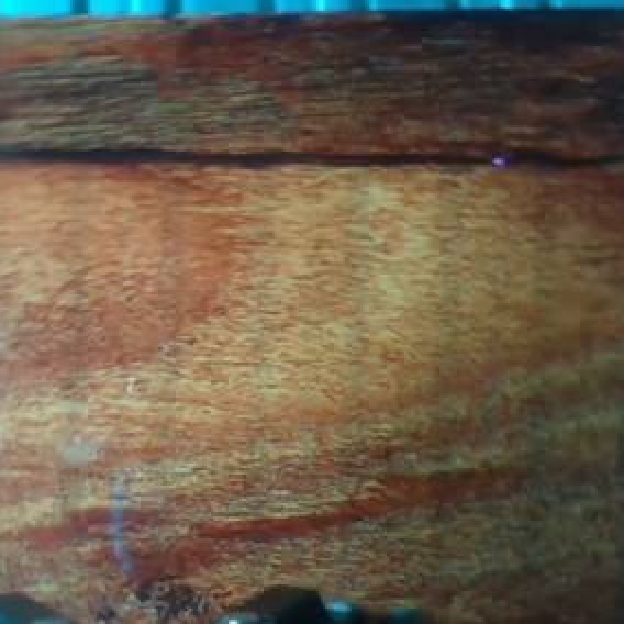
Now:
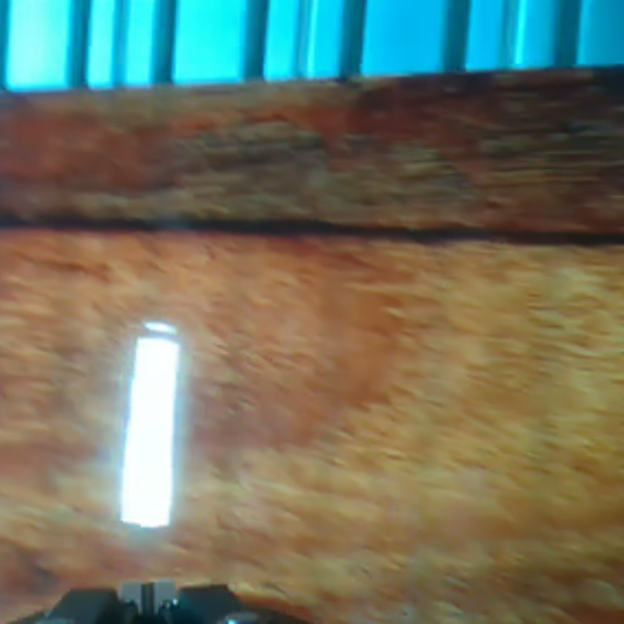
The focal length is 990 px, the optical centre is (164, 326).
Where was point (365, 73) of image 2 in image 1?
[187, 12]
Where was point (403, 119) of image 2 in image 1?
[225, 54]
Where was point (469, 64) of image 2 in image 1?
[278, 6]
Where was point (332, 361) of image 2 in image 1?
[171, 279]
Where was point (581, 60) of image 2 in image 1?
[372, 5]
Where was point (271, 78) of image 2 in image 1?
[97, 13]
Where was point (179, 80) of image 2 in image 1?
[3, 12]
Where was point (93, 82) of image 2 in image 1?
out of view
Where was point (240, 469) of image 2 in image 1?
[86, 388]
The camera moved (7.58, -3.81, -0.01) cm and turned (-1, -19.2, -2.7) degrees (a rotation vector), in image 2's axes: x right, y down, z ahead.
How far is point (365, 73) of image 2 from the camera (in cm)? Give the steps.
Match in image 1: (187, 12)
Lens distortion: small
Corrected for the turn = (187, 12) rotated by (1, 19.2, 2.7) degrees = (553, -20)
Parallax in x = 553 - 365 = 188 px
Pixels from centre = 553 - 164 = 389 px
Depth = (focal length * move right - pixels from centre * move ahead) / parallax = (990 * 7.58 - 389 * (-0.01)) / 188 = (7504.2 - (-3.89)) / 188 = 7508.09 / 188 = 39.9 cm
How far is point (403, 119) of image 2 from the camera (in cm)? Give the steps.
Match in image 1: (225, 54)
Lens distortion: small
Corrected for the turn = (225, 54) rotated by (1, 19.2, 2.7) degrees = (595, 23)
Parallax in x = 595 - 403 = 192 px
Pixels from centre = 595 - 164 = 431 px
Depth = (focal length * move right - pixels from centre * move ahead) / parallax = (990 * 7.58 - 431 * (-0.01)) / 192 = (7504.2 - (-4.31)) / 192 = 7508.51 / 192 = 39.1 cm
